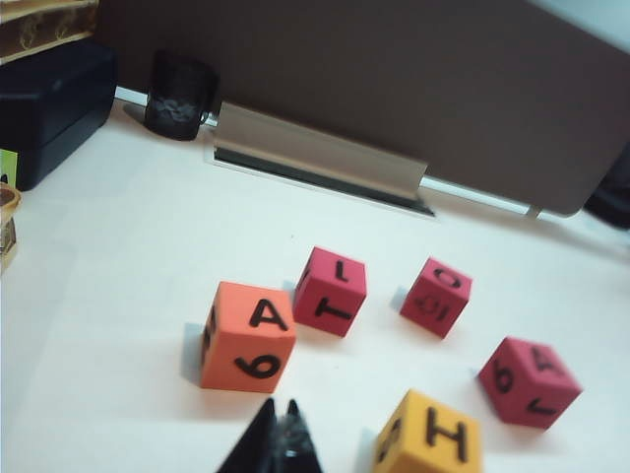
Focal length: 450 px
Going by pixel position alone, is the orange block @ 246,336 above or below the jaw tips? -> above
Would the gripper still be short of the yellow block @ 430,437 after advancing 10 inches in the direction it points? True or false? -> false
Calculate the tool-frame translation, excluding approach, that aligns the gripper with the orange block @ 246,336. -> 1.6 inches to the left, then 4.3 inches down
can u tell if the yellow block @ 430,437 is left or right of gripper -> right
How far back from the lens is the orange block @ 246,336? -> 11.0 inches
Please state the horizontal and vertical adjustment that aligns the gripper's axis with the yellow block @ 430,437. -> 2.8 inches to the right, then 5.8 inches down
